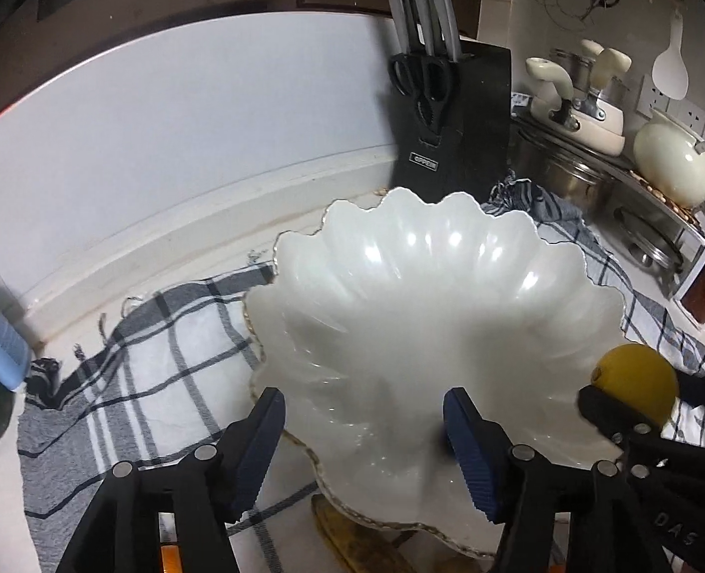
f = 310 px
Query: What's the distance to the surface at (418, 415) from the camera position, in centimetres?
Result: I'd say 18.8 cm.
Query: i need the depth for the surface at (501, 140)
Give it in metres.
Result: Depth: 0.337 m.
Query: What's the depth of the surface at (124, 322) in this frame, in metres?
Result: 0.222 m or so.
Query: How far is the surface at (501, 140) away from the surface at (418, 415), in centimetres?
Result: Close to 35.1 cm.
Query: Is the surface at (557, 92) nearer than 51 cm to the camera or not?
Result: Yes
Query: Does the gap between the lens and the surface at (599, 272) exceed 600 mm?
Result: No
